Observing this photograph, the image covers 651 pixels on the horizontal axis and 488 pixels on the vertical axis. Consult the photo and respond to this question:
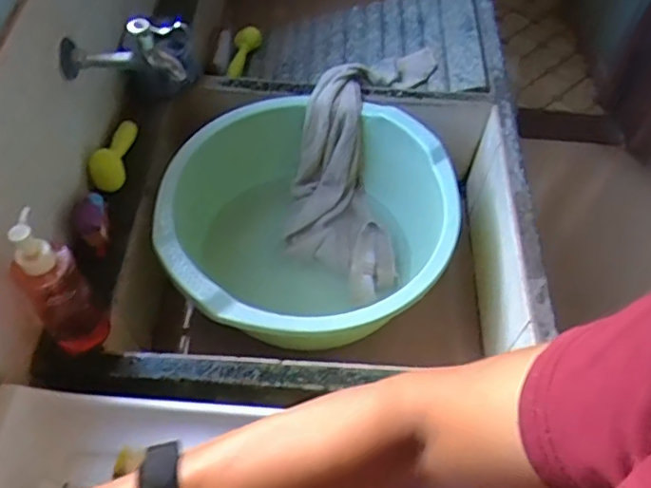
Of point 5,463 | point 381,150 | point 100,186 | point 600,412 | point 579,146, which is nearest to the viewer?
point 600,412

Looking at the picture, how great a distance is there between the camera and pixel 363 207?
96.9cm

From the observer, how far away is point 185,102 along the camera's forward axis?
89.0 centimetres

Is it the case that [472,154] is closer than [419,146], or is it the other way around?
[419,146]

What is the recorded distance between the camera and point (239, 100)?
90.7cm

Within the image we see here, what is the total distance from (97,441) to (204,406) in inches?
4.19

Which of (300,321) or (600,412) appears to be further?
(300,321)

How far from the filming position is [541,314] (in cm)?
71.6

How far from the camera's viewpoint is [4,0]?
54.9 centimetres

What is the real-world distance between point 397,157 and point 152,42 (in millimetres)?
390

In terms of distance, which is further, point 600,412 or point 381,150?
point 381,150

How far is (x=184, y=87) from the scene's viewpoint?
0.88 meters

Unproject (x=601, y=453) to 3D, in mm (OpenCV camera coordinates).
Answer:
(105, 80, 230)

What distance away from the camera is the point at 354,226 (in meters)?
0.96

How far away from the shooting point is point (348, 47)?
3.440 ft

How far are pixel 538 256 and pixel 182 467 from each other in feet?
1.84

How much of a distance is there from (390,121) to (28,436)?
60.1cm

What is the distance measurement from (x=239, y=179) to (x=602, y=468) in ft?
2.69

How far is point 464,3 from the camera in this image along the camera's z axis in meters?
0.97

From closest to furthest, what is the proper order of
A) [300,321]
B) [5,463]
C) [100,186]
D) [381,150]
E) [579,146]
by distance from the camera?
[5,463] < [300,321] < [100,186] < [381,150] < [579,146]

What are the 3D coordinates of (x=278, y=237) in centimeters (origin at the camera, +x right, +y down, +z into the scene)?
(-8.1, -1.1, 104.5)

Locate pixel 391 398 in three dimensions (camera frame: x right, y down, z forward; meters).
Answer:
(0.038, 0.090, 0.349)

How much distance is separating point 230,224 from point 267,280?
12.4 cm
